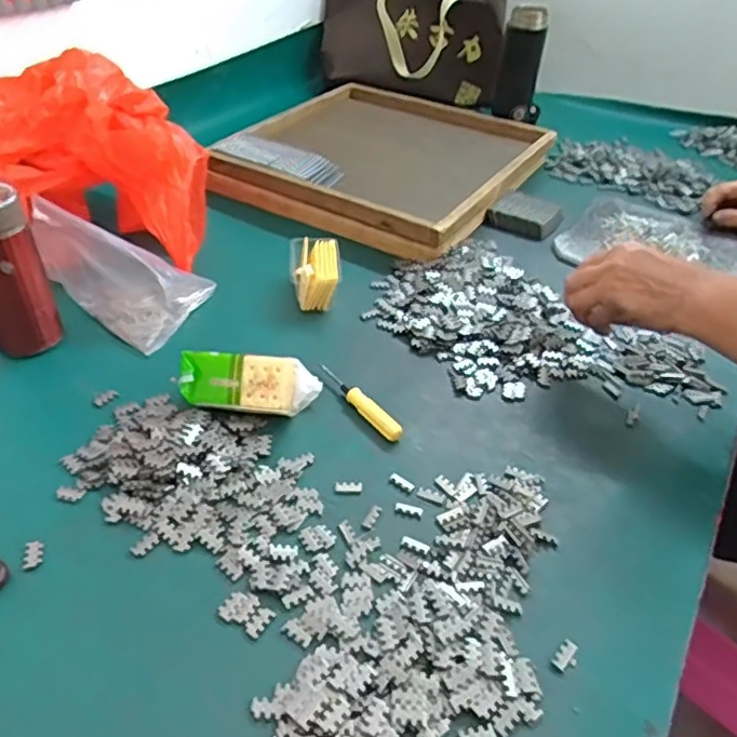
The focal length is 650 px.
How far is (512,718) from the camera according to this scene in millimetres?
403

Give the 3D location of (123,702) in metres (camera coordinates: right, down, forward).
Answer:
(-0.154, 0.211, 0.402)

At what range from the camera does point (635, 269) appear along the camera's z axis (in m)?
0.580

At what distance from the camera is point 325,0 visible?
124.4cm

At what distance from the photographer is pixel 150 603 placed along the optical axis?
45.2 centimetres

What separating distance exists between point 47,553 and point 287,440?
208 millimetres

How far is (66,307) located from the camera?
0.693 meters

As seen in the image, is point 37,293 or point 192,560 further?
point 37,293

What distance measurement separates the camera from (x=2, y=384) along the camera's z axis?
0.607 metres

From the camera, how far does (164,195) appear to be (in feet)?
2.366

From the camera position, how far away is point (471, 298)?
722 mm

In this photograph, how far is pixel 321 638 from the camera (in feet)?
1.429

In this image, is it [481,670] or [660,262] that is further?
[660,262]

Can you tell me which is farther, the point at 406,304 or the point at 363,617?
the point at 406,304

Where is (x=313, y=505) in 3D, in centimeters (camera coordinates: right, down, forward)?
(-4.4, 11.0, 52.1)

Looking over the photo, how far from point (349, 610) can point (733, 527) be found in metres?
0.537

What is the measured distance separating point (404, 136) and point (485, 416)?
0.551 m

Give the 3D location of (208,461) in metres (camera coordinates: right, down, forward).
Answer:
(-0.133, 0.077, 0.531)

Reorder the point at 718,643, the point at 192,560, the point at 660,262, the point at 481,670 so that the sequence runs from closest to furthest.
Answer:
1. the point at 481,670
2. the point at 192,560
3. the point at 660,262
4. the point at 718,643

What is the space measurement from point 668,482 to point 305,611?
0.333 metres

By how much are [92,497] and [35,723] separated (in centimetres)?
16.9

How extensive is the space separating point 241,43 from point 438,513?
940 mm

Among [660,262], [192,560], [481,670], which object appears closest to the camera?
[481,670]
